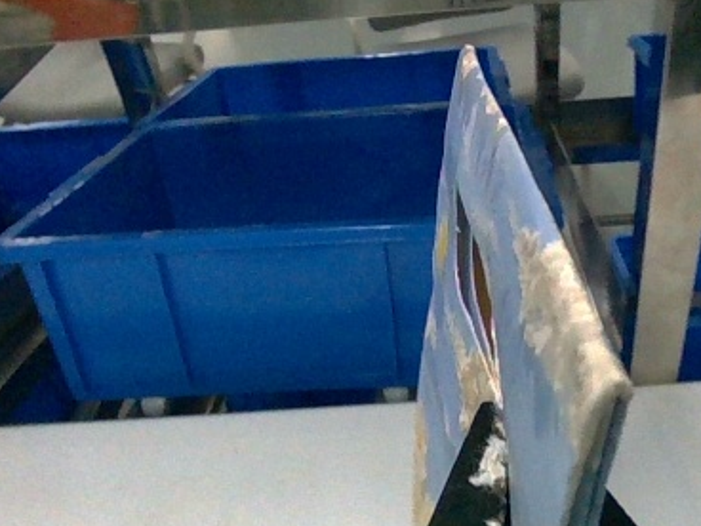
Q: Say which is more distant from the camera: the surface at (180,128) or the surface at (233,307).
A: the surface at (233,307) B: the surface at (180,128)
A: B
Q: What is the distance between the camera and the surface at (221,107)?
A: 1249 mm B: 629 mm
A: A
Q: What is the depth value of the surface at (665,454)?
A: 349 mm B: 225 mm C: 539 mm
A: C
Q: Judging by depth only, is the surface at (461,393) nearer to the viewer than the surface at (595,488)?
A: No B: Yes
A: A
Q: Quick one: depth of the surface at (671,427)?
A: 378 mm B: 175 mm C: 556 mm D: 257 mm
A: C
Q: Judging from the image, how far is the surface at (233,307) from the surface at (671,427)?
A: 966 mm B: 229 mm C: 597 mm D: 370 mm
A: D
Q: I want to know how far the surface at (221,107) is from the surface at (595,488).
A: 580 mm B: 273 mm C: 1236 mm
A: C
